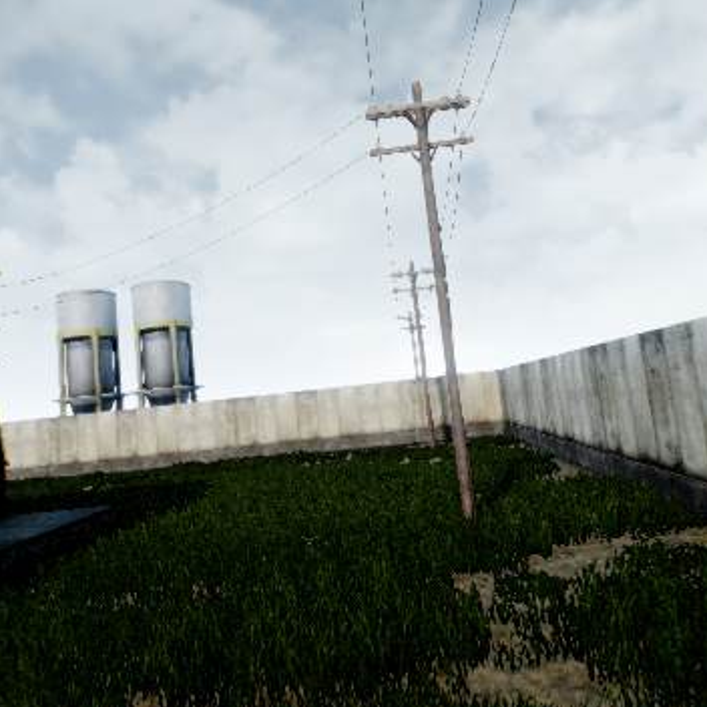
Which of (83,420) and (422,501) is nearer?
(422,501)

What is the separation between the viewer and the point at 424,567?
32.9 ft

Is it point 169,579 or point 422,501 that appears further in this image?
point 422,501

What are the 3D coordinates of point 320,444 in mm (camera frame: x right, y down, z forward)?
(-1930, 5279, 37831)

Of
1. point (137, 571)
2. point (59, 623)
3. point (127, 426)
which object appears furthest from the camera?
point (127, 426)

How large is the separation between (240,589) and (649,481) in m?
9.32

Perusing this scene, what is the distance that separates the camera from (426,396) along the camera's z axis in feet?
111

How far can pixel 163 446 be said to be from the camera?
127 feet

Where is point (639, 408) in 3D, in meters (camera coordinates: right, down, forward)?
(6.60, 1.25, 14.94)

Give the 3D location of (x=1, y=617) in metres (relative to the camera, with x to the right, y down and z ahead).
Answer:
(-5.39, 4.02, 10.02)

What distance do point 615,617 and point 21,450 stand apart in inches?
1562

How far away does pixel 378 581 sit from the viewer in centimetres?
980

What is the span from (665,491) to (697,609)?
24.1 feet

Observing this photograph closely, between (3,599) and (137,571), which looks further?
(137,571)

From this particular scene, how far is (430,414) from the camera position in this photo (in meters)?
33.8

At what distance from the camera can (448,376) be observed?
1380 cm

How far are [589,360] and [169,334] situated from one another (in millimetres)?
33732

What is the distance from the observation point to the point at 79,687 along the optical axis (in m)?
6.72

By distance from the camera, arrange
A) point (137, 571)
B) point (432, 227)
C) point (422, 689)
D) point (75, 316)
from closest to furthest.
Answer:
1. point (422, 689)
2. point (137, 571)
3. point (432, 227)
4. point (75, 316)

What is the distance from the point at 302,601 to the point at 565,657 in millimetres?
3384

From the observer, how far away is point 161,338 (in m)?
45.5

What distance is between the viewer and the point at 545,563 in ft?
35.7

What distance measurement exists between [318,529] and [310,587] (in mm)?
4807
